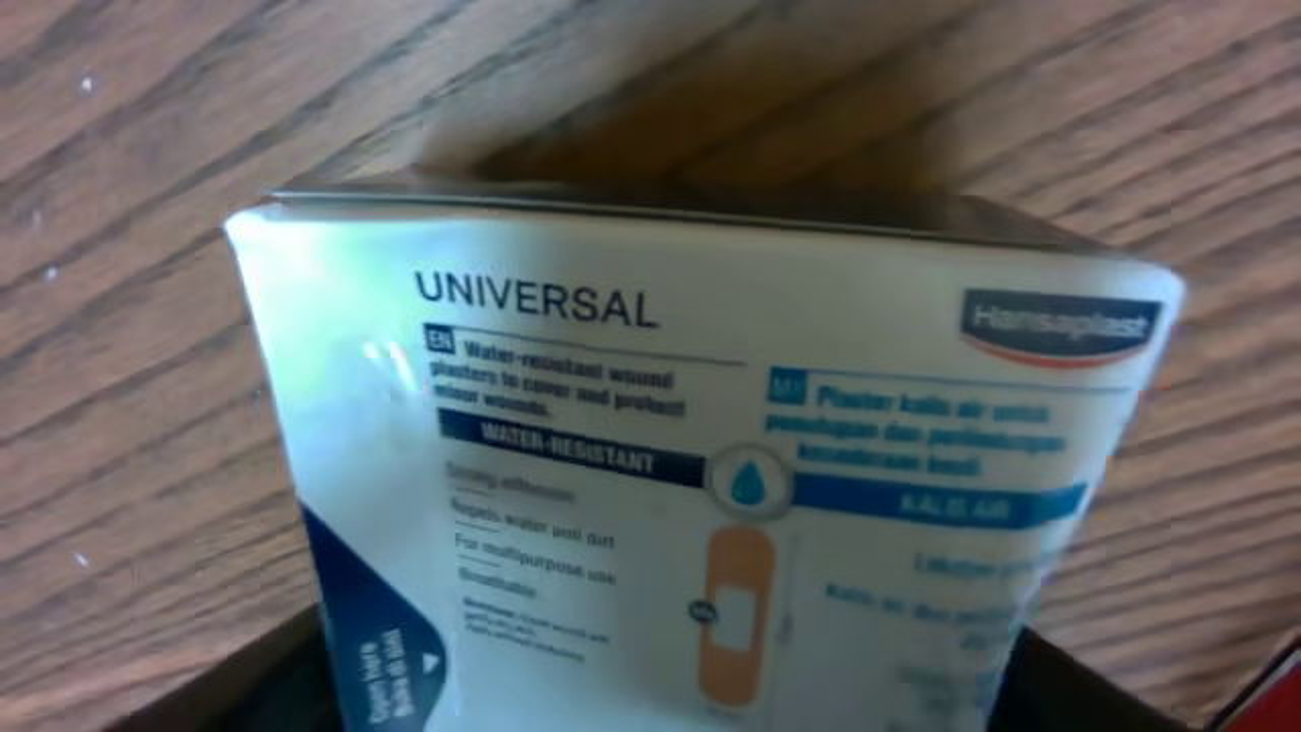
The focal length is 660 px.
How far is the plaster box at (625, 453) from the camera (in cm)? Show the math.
Physical size ≈ 7.2 cm
Endpoints: (287, 453), (1110, 453)
Size in pixels = 1110 − 287 = 823 px
Distance = focal length × physical size ÷ size in pixels = 660 × 7.2 ÷ 823 = 5.8 cm
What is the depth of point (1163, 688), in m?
0.126
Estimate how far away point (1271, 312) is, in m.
0.098
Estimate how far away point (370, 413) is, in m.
0.062
